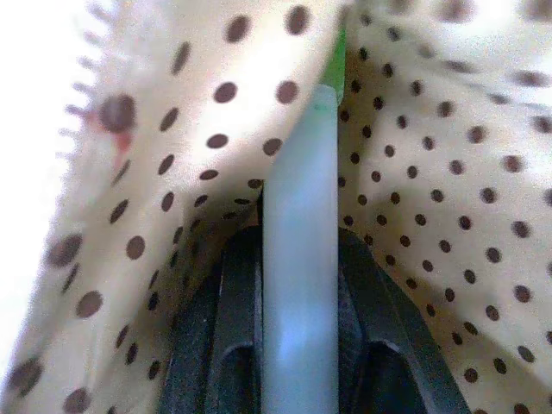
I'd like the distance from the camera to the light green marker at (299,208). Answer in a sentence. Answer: The depth is 6.7 cm.
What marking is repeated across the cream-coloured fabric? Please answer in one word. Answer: Dots
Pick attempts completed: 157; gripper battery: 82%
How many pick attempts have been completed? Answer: A total of 157 pick attempts have been completed.
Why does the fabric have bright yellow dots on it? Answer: The dots are dark brown, not yellow.
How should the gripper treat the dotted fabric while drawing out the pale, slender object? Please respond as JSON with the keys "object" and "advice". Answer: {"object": "dotted fabric", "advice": "Move slowly and avoid pinching or snagging the cloth."}
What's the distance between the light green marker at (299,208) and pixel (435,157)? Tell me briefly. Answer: Somewhere around 3.9 cm.
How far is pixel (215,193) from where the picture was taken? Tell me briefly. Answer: Estimated at 7.0 cm.
